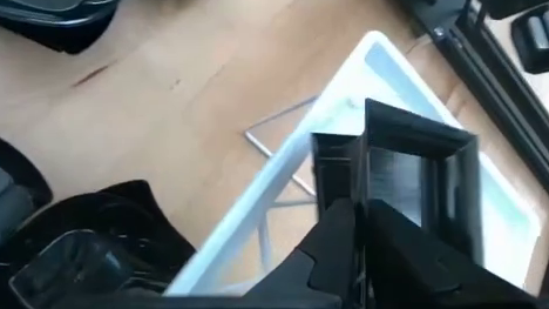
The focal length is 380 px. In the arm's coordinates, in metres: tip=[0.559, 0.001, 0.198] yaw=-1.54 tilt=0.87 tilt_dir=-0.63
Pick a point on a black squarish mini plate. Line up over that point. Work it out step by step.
Black squarish mini plate: pixel (418, 174)
Where the gripper would land: (188, 243)
Gap right in the picture ≈ 0.026 m
Gap up in the picture ≈ 0.016 m
Picture right, in the arm's axes = (cos(yaw), sin(yaw)) = (cos(-1.54), sin(-1.54)) = (0.031, -1.000)
Picture up, in the arm's axes = (-sin(yaw), cos(yaw)) = (1.000, 0.031)
Move = gap right * picture right + gap up * picture up = 0.026 * (0.031, -1.000) + 0.016 * (1.000, 0.031) = (0.017, -0.026) m
New position = tip + move = (0.559, 0.001) + (0.017, -0.026) = (0.576, -0.025) m
Distance to move = sqrt(0.017^2 + (-0.026)^2) = 0.031 m
Lined up to begin with (within 0.02 m)? 0.031 >= 0.02, so no
